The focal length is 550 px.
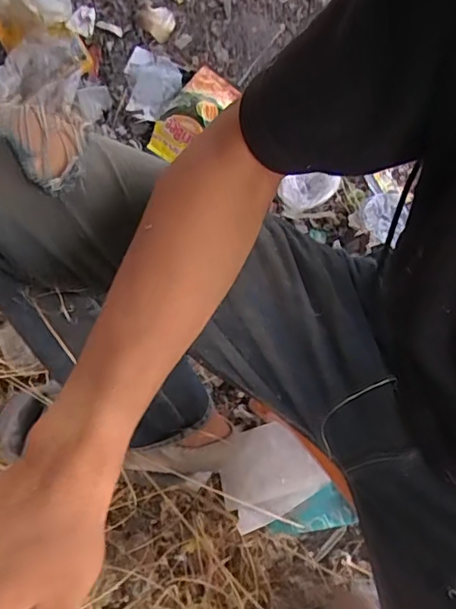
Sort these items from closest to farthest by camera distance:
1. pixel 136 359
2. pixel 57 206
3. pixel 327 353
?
pixel 136 359 → pixel 57 206 → pixel 327 353

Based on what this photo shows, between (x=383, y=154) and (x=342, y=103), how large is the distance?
4.1 cm

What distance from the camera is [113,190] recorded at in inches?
16.32

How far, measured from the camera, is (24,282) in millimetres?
453

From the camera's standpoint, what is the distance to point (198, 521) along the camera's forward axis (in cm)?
75.6

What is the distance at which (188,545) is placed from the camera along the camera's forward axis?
744 millimetres

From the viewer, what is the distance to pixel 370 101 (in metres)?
0.304

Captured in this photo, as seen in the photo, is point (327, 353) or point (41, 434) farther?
point (327, 353)

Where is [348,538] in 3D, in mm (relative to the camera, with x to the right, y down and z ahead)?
(164, 318, 759)

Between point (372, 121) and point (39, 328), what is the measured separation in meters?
0.387

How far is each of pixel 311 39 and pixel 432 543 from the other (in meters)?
0.385

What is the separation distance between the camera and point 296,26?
97.1 centimetres

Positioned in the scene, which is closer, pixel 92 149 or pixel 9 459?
pixel 92 149

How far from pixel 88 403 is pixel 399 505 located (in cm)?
28.3

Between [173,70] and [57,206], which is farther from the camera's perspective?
[173,70]

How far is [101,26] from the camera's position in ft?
3.216

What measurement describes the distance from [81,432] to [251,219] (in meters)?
0.187

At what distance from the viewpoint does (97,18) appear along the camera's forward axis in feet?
3.259

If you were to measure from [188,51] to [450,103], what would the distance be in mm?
781

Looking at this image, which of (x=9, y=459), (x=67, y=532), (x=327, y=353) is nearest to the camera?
(x=67, y=532)

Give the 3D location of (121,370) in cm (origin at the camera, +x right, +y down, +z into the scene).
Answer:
(-6.3, 3.9, 32.6)

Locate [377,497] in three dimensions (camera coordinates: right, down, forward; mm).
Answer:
(126, 163, 467)

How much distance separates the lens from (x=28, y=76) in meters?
0.958
